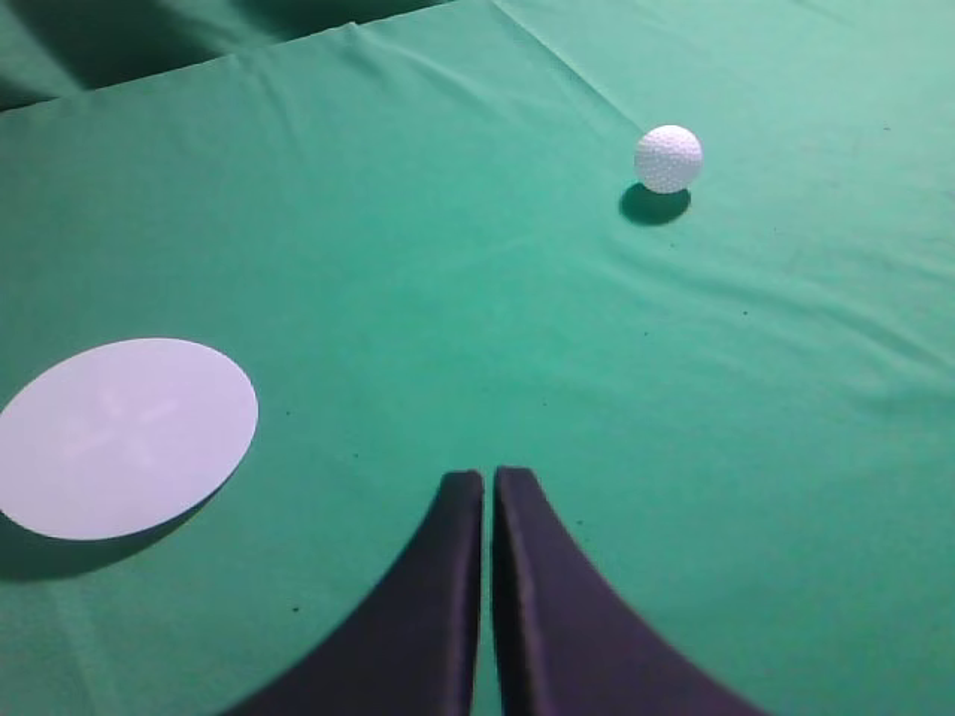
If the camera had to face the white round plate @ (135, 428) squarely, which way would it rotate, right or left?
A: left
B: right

A

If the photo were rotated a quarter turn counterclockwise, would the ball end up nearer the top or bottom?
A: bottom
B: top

B

